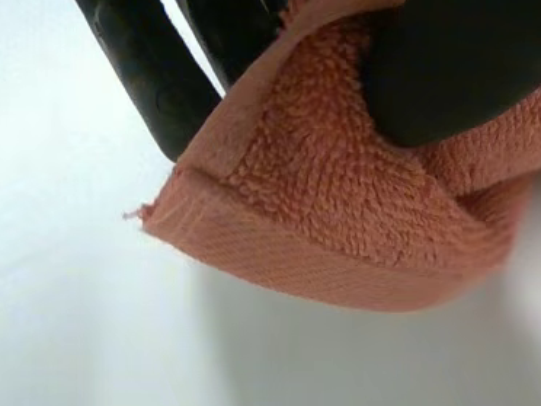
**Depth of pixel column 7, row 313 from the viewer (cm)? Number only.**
29.1

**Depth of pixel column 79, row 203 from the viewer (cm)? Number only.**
31.5

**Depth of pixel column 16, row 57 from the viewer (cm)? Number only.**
45.9

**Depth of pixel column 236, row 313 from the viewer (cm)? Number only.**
23.5

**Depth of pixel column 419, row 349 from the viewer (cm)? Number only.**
19.5

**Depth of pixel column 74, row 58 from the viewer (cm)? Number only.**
41.7

